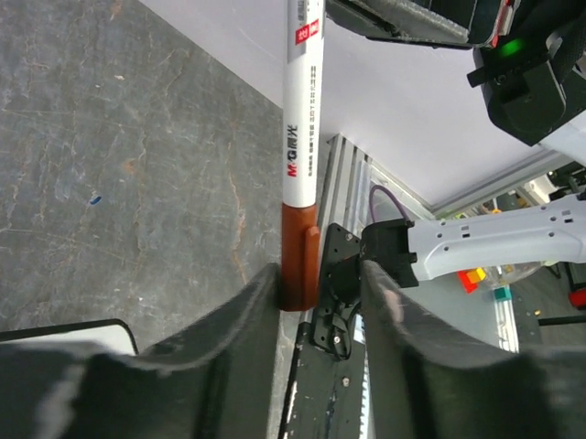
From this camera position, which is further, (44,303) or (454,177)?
(454,177)

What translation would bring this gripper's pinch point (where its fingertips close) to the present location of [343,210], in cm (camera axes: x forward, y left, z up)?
(51.3, -7.6, 3.4)

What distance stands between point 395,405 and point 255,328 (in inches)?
1.44

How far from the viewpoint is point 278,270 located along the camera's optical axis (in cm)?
13.5

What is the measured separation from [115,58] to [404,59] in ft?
1.35

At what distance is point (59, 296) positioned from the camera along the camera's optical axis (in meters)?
0.37

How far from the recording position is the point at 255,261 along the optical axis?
511mm

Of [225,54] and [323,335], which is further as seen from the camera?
[225,54]

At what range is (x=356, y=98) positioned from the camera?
680 millimetres

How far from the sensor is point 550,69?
0.23 m

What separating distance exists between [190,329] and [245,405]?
20mm

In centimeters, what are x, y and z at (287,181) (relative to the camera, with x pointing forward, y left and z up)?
(11.2, 0.1, 1.1)

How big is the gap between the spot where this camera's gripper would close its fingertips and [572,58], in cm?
21.2

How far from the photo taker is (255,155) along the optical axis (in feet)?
1.93

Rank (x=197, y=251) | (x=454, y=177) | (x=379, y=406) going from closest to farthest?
1. (x=379, y=406)
2. (x=197, y=251)
3. (x=454, y=177)

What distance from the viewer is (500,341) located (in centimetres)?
81.6

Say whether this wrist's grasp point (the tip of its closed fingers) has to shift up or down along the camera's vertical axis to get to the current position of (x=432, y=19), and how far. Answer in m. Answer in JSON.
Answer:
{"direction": "up", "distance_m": 0.086}

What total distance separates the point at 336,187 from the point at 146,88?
1.061 feet

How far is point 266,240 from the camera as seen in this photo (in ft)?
1.77

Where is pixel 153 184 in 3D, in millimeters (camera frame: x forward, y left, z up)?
(468, 159, 40)

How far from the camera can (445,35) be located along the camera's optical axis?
0.14 metres

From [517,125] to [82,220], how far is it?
1.292 feet

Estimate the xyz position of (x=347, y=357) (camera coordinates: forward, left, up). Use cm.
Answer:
(52.7, -7.4, -18.5)

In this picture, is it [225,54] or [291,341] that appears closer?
[291,341]

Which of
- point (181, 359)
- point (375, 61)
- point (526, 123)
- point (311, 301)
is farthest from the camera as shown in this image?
point (375, 61)

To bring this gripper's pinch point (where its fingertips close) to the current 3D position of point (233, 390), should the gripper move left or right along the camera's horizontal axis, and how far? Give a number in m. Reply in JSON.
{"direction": "left", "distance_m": 0.021}

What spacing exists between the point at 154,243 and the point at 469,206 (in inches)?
25.05
